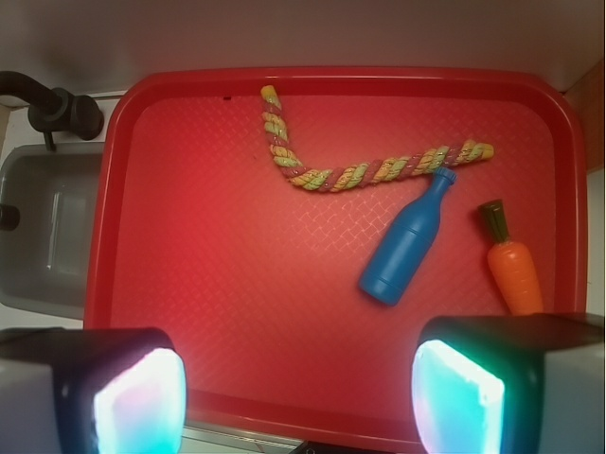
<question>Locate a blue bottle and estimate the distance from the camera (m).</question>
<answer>(405, 243), 0.22 meters</answer>
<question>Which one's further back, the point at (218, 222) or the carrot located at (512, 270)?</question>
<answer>point at (218, 222)</answer>
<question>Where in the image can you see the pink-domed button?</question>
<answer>Not in the image</answer>
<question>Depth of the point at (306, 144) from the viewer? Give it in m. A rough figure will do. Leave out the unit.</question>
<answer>0.26</answer>
